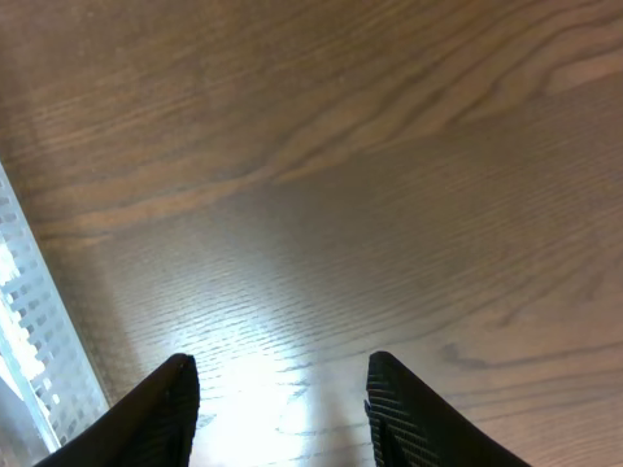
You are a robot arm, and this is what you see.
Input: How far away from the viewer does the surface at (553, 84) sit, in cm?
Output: approx. 34.0 cm
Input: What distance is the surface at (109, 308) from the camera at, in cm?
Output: approx. 34.5 cm
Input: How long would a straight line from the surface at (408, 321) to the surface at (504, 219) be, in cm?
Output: approx. 11.5 cm
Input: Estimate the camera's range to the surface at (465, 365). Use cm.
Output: approx. 38.3 cm
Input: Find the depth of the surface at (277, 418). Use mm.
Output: approx. 379 mm
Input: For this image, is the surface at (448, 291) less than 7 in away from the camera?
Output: no
